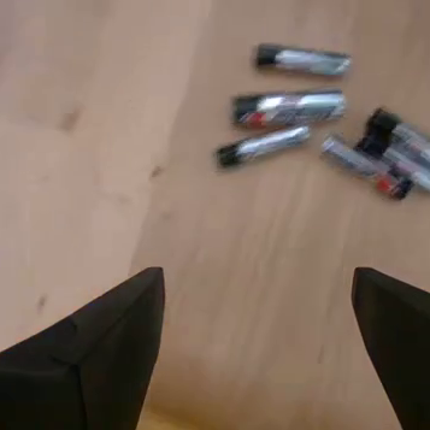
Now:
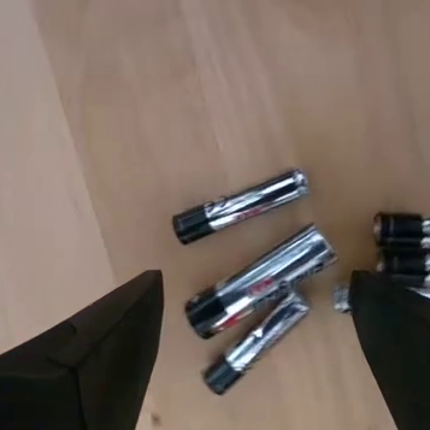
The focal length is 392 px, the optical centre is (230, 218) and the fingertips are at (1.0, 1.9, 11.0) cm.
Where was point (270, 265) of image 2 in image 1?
[302, 96]
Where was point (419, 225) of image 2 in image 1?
[395, 123]
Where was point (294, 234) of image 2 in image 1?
[325, 89]
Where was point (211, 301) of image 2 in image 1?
[252, 103]
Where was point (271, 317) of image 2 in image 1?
[282, 133]
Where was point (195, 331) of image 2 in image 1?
[234, 112]
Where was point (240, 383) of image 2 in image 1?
[233, 173]
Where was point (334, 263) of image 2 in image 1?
[338, 117]
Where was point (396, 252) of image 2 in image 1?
[375, 133]
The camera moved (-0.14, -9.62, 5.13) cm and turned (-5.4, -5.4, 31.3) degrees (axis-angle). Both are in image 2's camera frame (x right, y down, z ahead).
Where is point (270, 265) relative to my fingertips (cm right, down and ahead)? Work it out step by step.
Match in image 1: (302, 96)
Lens distortion: small
With the camera's turn undone = (302, 96) rotated by (5.4, 5.4, -31.3) degrees = (254, 23)
Parallax in y = 23 - 265 = -242 px
Pixels from centre = 23 - 218 = -195 px
Depth = (focal length * move down - pixels from centre * move ahead) / parallax = (392 * (-9.62) - (-195) * 5.13) / (-242) = (-3771.04 - (-1000.35)) / (-242) = -2770.69 / (-242) = 11.4 cm
Right of the camera = (x - centre x) * depth / focal length = (270 - 230) * 11.4 / 392 = 1.2 cm
Down from the camera = (y - centre y) * depth / focal length = (265 - 218) * 11.4 / 392 = 1.4 cm
From the fingertips = (right, down, depth) - fingertips = (1.2, 1.4, 11.4) - (1.0, 1.9, 11.0) = (0.2, -0.5, 0.4) cm
Would closing now pinch that exact spot? maybe
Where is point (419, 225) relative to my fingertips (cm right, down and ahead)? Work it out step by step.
Match in image 1: (395, 123)
Lens distortion: small
With the camera's turn undone = (395, 123) rotated by (5.4, 5.4, -31.3) degrees = (355, -9)
Parallax in y = -9 - 225 = -234 px
Pixels from centre = -9 - 218 = -227 px
Depth = (focal length * move down - pixels from centre * move ahead) / parallax = (392 * (-9.62) - (-227) * 5.13) / (-234) = (-3771.04 - (-1164.51)) / (-234) = -2606.53 / (-234) = 11.1 cm
Right of the camera = (x - centre x) * depth / focal length = (419 - 230) * 11.1 / 392 = 5.4 cm
Down from the camera = (y - centre y) * depth / focal length = (225 - 218) * 11.1 / 392 = 0.2 cm
From the fingertips = (right, down, depth) - fingertips = (5.4, 0.2, 11.1) - (1.0, 1.9, 11.0) = (4.4, -1.7, 0.1) cm
Would closing now pinch that exact spot? maybe
